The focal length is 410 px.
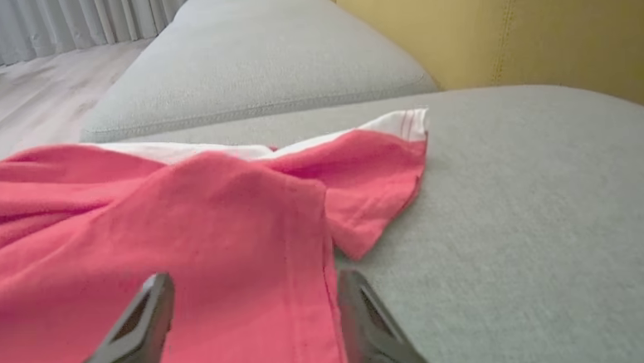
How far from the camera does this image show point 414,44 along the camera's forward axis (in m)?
0.788

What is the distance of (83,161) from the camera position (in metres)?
0.253

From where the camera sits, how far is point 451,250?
0.725ft

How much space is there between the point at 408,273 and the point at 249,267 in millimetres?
79

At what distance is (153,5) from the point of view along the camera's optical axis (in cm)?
331.2

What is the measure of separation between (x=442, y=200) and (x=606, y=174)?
4.27 inches

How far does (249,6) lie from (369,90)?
0.754 metres

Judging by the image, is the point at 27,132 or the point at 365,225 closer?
the point at 365,225

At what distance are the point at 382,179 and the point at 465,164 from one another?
0.070m

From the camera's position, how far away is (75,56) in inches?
119.41

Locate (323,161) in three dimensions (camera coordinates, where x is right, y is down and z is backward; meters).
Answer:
(0.000, -0.012, -0.269)

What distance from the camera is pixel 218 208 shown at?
18.2 cm

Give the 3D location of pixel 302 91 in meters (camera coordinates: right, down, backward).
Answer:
(-0.030, -0.124, -0.606)

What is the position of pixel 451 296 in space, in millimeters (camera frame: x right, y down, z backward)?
(59, 53, -193)

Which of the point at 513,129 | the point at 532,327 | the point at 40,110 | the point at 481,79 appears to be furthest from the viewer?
the point at 40,110

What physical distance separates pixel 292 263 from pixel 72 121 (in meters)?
1.872

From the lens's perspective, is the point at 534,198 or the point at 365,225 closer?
the point at 365,225

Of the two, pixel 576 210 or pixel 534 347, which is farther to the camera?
pixel 576 210

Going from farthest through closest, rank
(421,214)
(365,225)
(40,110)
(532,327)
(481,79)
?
(40,110) > (481,79) > (421,214) > (365,225) > (532,327)

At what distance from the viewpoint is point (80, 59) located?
2.945 meters

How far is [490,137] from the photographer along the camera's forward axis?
339mm

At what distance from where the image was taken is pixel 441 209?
9.95 inches

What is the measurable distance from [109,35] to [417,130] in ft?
12.155
